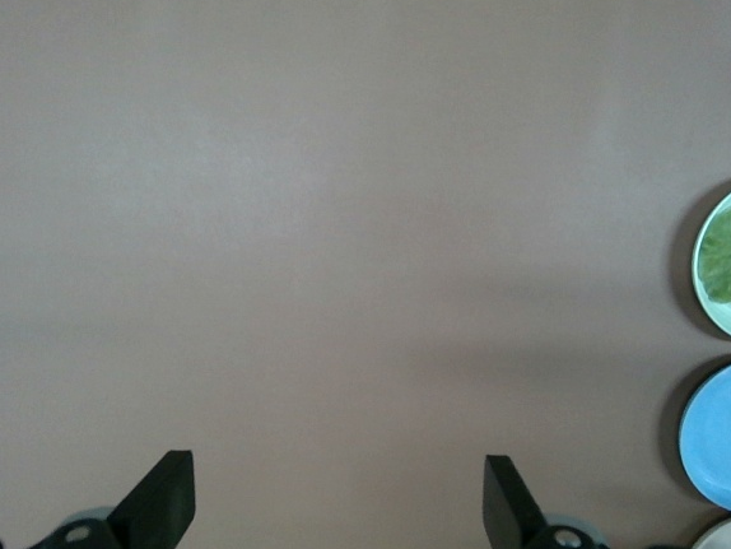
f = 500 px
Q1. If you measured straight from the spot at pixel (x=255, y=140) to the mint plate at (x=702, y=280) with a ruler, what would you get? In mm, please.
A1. Around 546 mm

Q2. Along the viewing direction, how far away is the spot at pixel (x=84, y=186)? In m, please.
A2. Around 0.585 m

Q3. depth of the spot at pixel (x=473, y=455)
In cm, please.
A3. Around 60.5 cm

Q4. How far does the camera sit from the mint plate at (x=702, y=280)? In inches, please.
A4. Around 22.4 in

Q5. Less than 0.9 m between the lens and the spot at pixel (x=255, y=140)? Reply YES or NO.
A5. YES

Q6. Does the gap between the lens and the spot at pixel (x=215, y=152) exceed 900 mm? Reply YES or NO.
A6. NO

